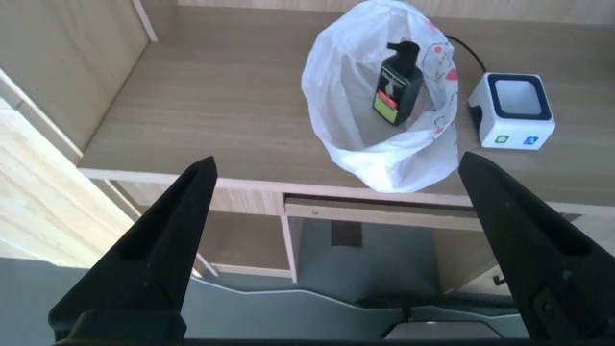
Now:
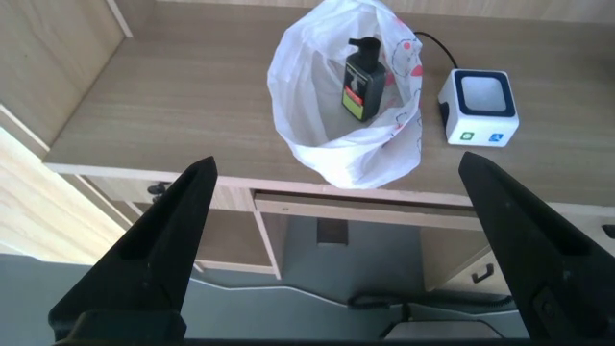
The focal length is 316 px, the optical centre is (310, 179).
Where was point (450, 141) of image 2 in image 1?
[484, 144]
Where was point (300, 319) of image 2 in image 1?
[317, 322]
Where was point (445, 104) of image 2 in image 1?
[477, 107]
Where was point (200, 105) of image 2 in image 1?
[231, 109]
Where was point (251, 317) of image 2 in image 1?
[268, 321]
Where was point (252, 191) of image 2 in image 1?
[283, 195]
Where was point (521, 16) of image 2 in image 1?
[544, 19]
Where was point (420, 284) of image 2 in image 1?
[436, 287]
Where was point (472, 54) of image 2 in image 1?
[497, 57]
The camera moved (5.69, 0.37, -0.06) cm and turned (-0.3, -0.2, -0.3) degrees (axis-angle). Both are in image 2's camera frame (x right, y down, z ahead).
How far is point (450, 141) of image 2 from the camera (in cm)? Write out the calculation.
Match in image 1: (484, 144)
Lens distortion: small
Corrected for the turn = (484, 144) rotated by (0.3, 0.2, 0.3) degrees = (486, 143)
Parallax in x = 486 - 450 = 36 px
Pixels from centre = 486 - 310 = 176 px
Depth = (focal length · move right - pixels from centre · move ahead) / parallax = (316 · 5.69 - 176 · (-0.06)) / 36 = (1798.04 - (-10.56)) / 36 = 1808.6 / 36 = 50.2 cm
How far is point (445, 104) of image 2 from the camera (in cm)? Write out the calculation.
Match in image 1: (477, 107)
Lens distortion: small
Corrected for the turn = (477, 107) rotated by (0.3, 0.2, 0.3) degrees = (479, 106)
Parallax in x = 479 - 445 = 34 px
Pixels from centre = 479 - 310 = 169 px
Depth = (focal length · move right - pixels from centre · move ahead) / parallax = (316 · 5.69 - 169 · (-0.06)) / 34 = (1798.04 - (-10.14)) / 34 = 1808.18 / 34 = 53.2 cm
